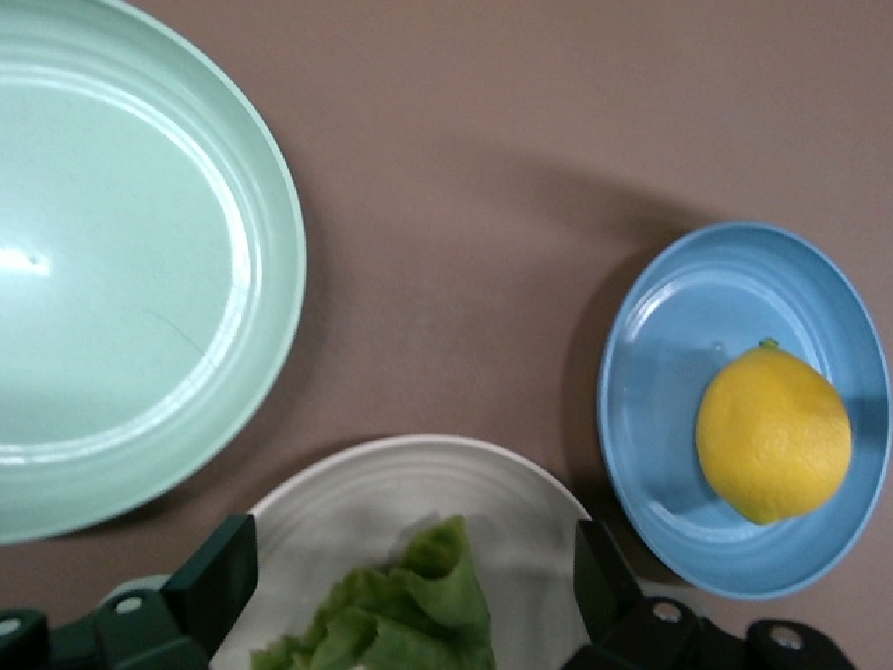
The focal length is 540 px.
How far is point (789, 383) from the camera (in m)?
0.252
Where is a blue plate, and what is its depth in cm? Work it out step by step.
Position in the image: (740, 282)
Edge pixels: (744, 222), (744, 598)
Span in the image = 598 - 222 = 376 px
Actual span: about 19.2 cm
Distance from the camera = focal length * actual span / span in the image = 540 * 19.2 / 376 = 27.6 cm
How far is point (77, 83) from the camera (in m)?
0.207
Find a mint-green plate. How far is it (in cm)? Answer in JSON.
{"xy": [154, 251], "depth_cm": 21.5}
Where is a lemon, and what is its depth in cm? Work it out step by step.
Position in the image: (773, 436)
Edge pixels: (716, 492), (827, 381)
Span in the image = sqrt((827 - 716)^2 + (492 - 381)^2) = 157 px
Actual span: about 7.4 cm
Distance from the camera = focal length * actual span / span in the image = 540 * 7.4 / 157 = 25.5 cm
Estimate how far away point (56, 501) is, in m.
0.188
